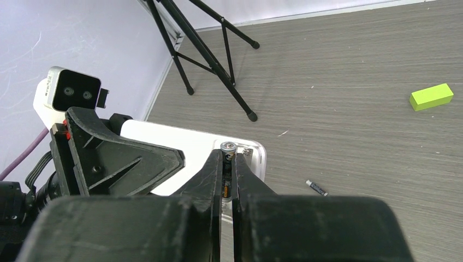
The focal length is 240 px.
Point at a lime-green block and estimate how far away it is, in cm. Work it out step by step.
Location: (433, 96)
Edges: (428, 88), (433, 106)
Apparent size = √((433 - 428)² + (106 - 88)²) = 19 px
Real size ≈ 3.1 cm
Distance = focal length · real size / apparent size = 240 · 3.1 / 19 = 39.2 cm
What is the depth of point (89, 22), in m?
0.62
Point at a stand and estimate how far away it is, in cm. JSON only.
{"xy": [216, 68], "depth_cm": 46.2}
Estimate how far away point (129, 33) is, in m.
0.71
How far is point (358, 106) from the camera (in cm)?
45.7
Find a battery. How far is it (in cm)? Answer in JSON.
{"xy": [229, 147], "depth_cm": 14.0}
